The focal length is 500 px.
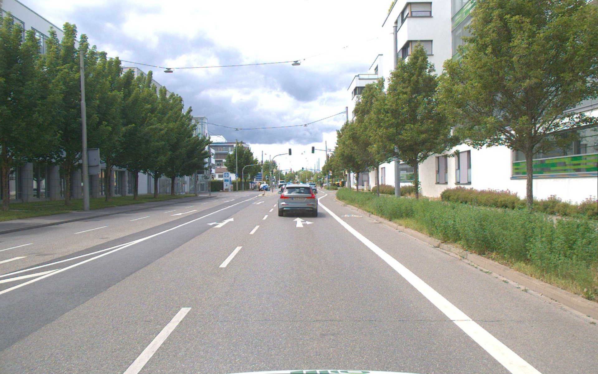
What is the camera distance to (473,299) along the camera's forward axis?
666cm

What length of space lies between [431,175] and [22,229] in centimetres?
3471

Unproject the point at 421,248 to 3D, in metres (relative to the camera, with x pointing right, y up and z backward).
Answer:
(2.71, -1.41, -11.56)

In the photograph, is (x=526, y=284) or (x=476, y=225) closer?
(x=526, y=284)

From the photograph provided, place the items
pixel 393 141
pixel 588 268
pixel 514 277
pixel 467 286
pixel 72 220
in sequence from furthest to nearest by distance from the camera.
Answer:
pixel 72 220 > pixel 393 141 > pixel 514 277 > pixel 467 286 > pixel 588 268

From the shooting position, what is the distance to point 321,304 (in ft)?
20.7

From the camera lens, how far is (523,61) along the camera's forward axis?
35.9 ft

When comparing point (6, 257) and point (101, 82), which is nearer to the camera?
point (6, 257)

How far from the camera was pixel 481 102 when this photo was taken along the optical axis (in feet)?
38.5

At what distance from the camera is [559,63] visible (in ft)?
35.7

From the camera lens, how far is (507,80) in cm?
1282

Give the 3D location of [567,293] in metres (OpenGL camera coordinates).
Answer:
(3.50, -1.38, -6.69)

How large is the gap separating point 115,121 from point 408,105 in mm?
22496

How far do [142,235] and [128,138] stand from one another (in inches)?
1105

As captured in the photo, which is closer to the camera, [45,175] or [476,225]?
[476,225]

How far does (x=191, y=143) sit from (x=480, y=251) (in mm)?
55233

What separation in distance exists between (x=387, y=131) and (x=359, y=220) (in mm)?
4348

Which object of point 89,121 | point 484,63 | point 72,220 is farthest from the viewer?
point 89,121

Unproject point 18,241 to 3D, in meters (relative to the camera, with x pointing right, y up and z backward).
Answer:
(-8.90, -1.69, -15.66)

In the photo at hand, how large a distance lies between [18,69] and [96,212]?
331 inches

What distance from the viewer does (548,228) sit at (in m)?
8.81

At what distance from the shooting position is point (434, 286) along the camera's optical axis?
7.41 metres

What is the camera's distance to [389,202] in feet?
64.3
